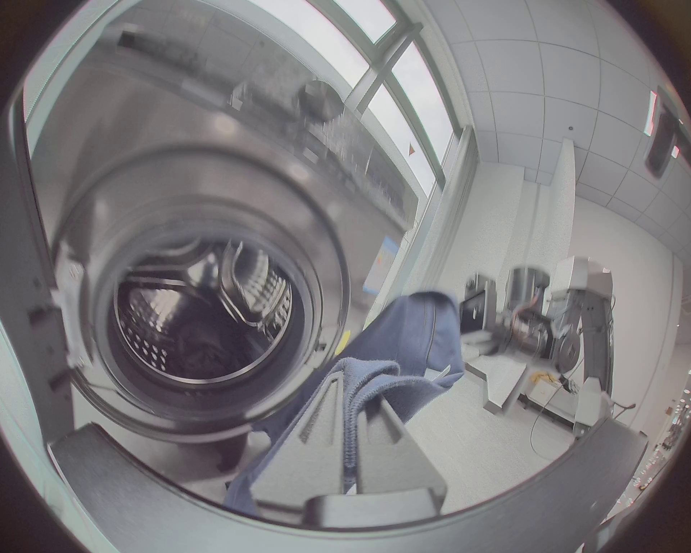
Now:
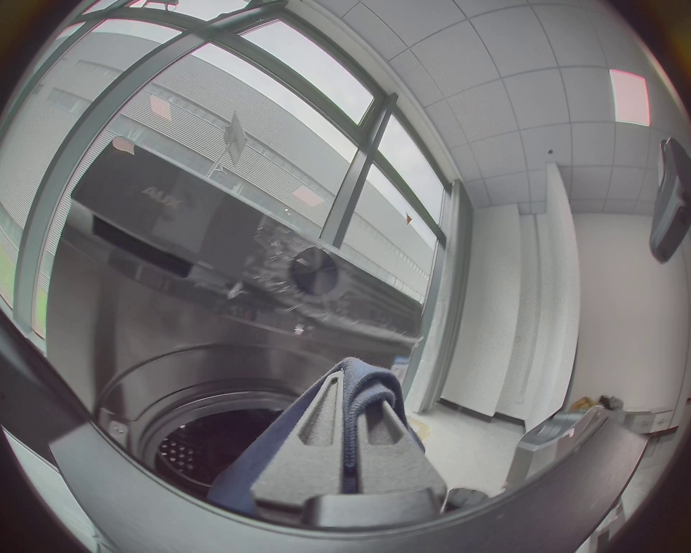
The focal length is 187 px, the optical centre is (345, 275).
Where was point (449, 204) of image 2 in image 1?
[455, 148]
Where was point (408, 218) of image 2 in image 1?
[411, 150]
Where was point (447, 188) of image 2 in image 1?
[457, 132]
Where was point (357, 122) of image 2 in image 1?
[374, 41]
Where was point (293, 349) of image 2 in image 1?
[288, 171]
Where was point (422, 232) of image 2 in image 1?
[422, 170]
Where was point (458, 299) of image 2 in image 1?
[446, 243]
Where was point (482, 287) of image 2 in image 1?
[471, 238]
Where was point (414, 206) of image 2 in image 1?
[419, 140]
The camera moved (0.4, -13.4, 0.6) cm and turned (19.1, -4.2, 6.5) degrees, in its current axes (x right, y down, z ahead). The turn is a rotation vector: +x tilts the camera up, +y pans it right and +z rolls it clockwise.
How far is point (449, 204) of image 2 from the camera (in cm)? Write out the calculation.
Same point in image 1: (455, 148)
Lens distortion: too large to triangulate
Depth by eye ≈ 218.7 cm
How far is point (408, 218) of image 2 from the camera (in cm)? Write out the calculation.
Same point in image 1: (411, 150)
Lens distortion: too large to triangulate
Depth by eye ≈ 174.7 cm
